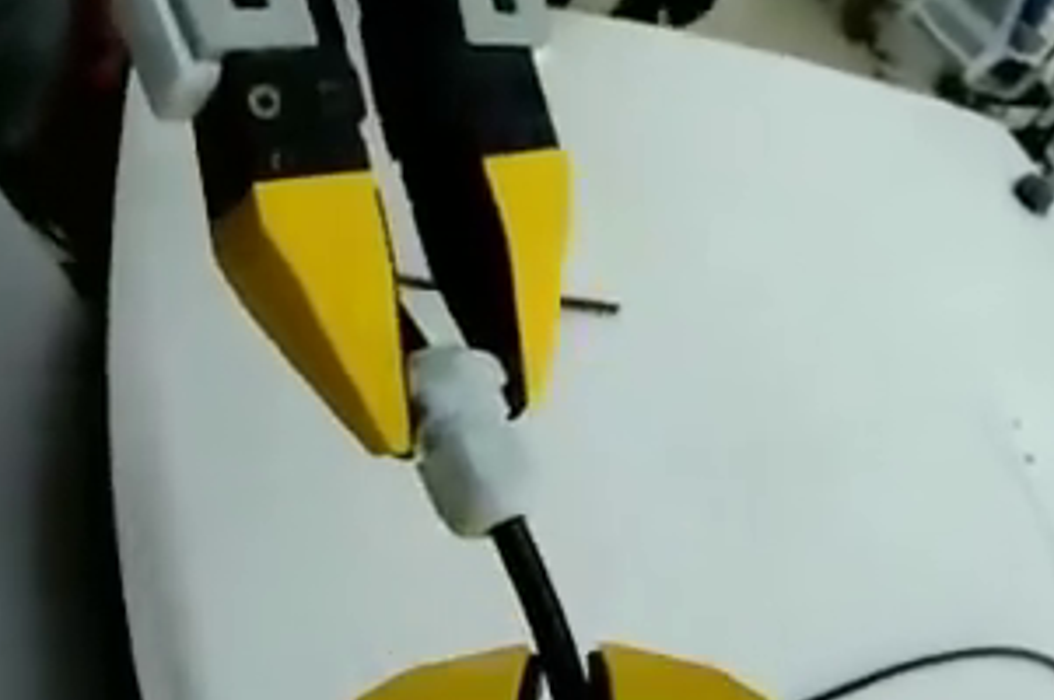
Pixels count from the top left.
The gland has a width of 1.8 cm.
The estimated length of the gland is 3.3 cm.
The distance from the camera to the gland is 12.4 cm.
